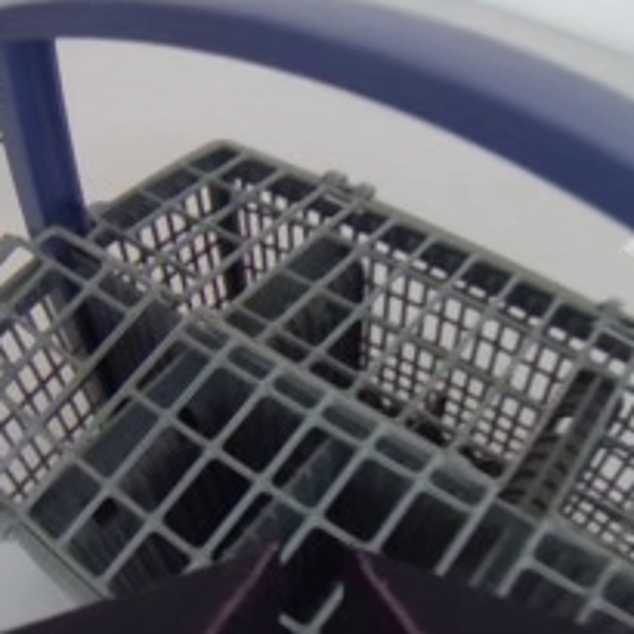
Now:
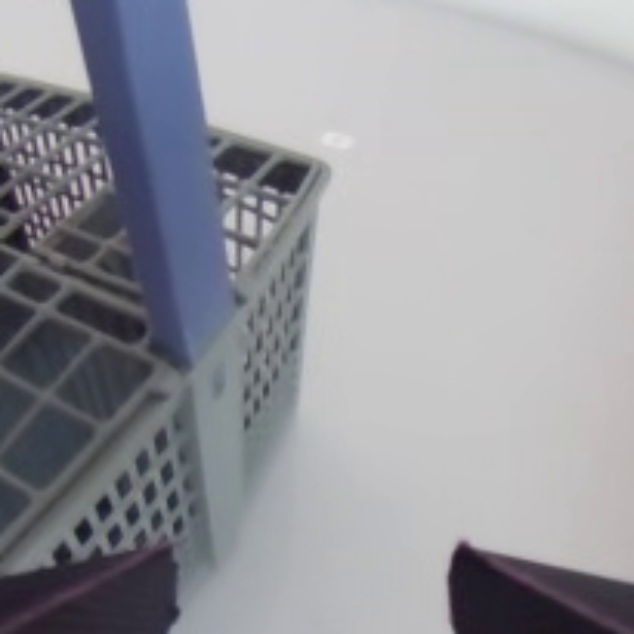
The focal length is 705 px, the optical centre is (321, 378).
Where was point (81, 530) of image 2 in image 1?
out of view
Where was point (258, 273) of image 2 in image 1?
out of view
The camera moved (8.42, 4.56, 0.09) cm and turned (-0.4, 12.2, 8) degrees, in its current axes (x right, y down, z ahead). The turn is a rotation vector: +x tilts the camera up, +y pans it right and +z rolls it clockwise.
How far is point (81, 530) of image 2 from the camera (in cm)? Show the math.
In image 1: out of view, so can't triangulate
Depth ≈ 14.0 cm
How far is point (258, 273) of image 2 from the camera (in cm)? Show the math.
In image 1: out of view, so can't triangulate
Depth ≈ 17.2 cm
